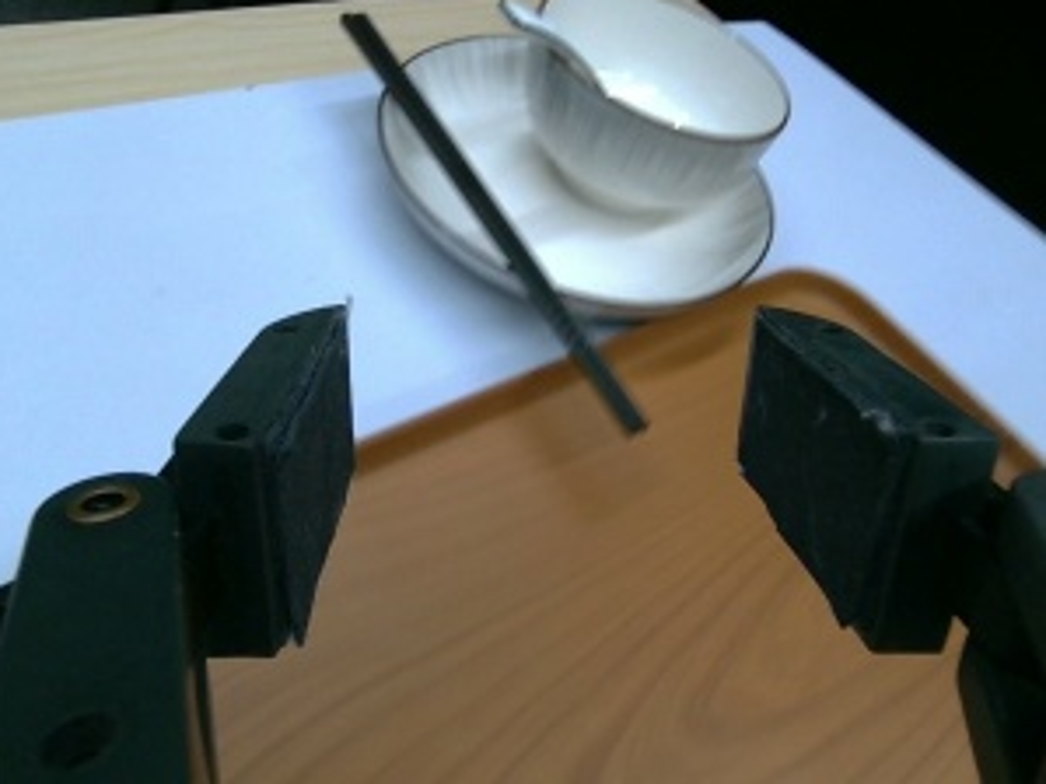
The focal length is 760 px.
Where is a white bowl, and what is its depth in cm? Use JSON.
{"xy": [655, 141], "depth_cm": 28.9}
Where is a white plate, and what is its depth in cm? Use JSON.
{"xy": [631, 264], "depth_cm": 33.1}
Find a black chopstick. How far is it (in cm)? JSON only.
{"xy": [358, 22], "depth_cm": 33.6}
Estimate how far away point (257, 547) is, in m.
0.074
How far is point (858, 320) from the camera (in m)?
0.354
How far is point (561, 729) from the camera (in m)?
0.209
